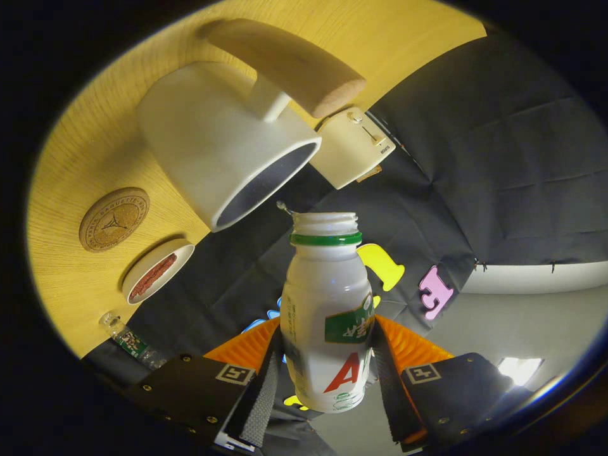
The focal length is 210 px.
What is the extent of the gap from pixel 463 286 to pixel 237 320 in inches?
54.86

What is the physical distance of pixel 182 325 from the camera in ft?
1.919

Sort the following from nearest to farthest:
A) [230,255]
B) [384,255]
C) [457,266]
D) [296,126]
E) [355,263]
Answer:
1. [296,126]
2. [355,263]
3. [230,255]
4. [384,255]
5. [457,266]

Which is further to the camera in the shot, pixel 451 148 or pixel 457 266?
pixel 457 266

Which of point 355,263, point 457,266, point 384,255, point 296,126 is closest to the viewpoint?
point 296,126

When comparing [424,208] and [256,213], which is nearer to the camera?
[256,213]

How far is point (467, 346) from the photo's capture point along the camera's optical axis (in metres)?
0.970

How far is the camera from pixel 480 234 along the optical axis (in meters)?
0.897

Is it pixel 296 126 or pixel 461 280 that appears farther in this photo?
pixel 461 280

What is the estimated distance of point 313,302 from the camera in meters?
0.097

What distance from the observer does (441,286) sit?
38.63 inches

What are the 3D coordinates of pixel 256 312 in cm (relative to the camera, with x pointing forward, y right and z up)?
(67.8, -17.8, -34.3)

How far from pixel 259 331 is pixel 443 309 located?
4.410ft

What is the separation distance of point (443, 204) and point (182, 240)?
4.131ft

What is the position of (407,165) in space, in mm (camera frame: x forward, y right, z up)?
(957, 536, 389)

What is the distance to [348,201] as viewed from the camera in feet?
2.721

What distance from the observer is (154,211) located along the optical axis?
0.648 ft

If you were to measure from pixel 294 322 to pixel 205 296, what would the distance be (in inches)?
26.14

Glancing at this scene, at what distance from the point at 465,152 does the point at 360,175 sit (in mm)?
607

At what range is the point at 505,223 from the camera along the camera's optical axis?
692mm

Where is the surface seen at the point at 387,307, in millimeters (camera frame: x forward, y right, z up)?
(856, 384, -431)

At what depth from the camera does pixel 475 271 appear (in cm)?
118.6

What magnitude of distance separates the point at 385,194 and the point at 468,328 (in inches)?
58.52
